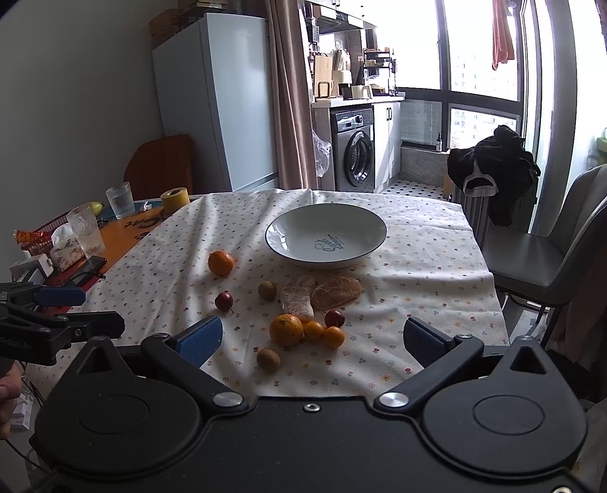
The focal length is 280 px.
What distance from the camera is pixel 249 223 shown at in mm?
611

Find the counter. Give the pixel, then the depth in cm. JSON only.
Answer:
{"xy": [425, 243], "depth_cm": 48.5}

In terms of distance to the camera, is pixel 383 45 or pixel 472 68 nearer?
pixel 472 68

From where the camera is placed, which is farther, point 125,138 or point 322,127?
point 322,127

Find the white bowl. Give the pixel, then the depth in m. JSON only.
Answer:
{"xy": [325, 236], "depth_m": 0.527}

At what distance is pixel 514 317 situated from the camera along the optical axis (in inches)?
46.08

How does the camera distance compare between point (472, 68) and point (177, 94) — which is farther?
point (472, 68)

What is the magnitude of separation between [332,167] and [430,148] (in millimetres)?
1471

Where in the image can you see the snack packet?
(29, 237)

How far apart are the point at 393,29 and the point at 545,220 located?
2514 mm

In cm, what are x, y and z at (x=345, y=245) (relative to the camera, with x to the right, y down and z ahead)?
(5.9, -0.8, 49.4)

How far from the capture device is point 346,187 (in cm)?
206.3

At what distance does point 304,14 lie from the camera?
1.31 meters

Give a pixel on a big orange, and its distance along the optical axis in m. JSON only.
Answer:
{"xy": [286, 330], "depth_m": 0.311}

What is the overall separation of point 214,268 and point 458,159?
47.49 inches

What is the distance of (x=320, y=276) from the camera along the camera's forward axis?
0.43 metres

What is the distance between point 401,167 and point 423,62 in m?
1.21

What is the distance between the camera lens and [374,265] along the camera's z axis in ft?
1.47

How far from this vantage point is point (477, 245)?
465mm

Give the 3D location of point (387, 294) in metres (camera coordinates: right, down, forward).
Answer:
(0.107, 0.063, 0.385)

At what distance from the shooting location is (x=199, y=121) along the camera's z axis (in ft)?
3.77
